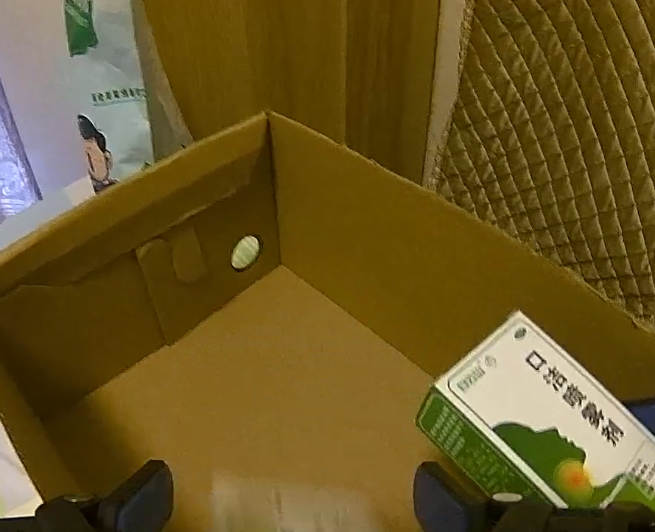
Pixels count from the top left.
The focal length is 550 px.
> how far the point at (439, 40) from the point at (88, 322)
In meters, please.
About 0.704 m.
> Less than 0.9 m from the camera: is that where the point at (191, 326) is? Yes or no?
Yes.
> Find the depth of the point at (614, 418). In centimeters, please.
About 18.1 cm.
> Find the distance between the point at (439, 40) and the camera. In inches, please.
About 31.3 in.
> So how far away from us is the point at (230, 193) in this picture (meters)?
About 0.322 m.
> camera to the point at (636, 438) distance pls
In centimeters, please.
About 17.6 cm.
